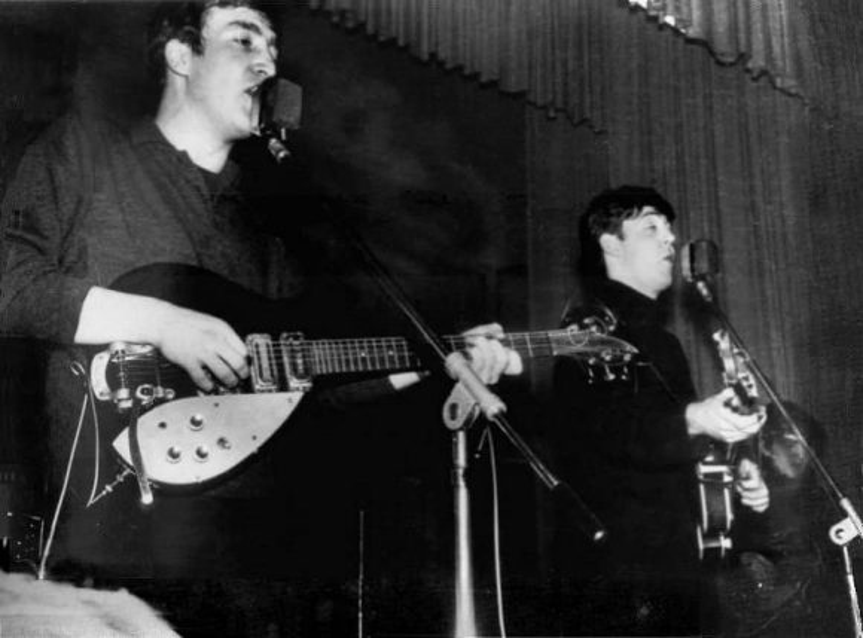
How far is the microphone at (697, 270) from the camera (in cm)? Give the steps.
Edges: (704, 238), (704, 301)
True size across the line of sight ≈ 21.1 cm
Size in pixels = 301 − 238 = 63 px
Focal length ≈ 980 px
Distance from the camera = focal length × true size / size in pixels = 980 × 21.1 / 63 = 328.2 cm
